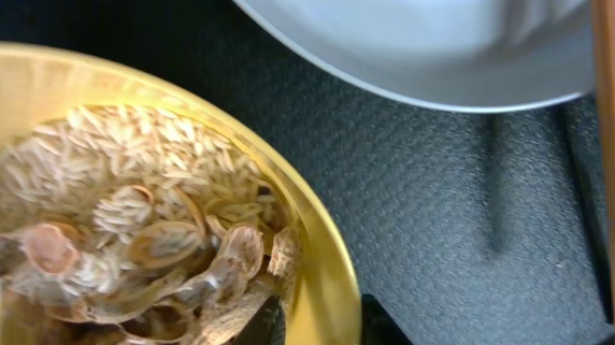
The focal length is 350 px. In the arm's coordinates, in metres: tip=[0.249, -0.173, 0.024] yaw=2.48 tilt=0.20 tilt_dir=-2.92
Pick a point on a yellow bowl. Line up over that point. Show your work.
Yellow bowl: at (38, 80)
Going straight down, the gripper lands at: (317, 299)
Gap right in the image ≈ -0.068 m
Gap up in the image ≈ 0.060 m
Image right, in the arm's axes = (cos(yaw), sin(yaw)) = (cos(2.48), sin(2.48)) = (-0.789, 0.614)
Image up, in the arm's axes = (-sin(yaw), cos(yaw)) = (-0.614, -0.789)
Move = gap right · image right + gap up · image up = -0.068 · (-0.789, 0.614) + 0.060 · (-0.614, -0.789) = (0.017, -0.089) m
New position = tip + move = (0.249, -0.173) + (0.017, -0.089) = (0.266, -0.262) m
Length of the move = √(0.017² + (-0.089)²) = 0.091 m
Lined up before the move (within 0.02 m)? 0.091 ≥ 0.02, so no
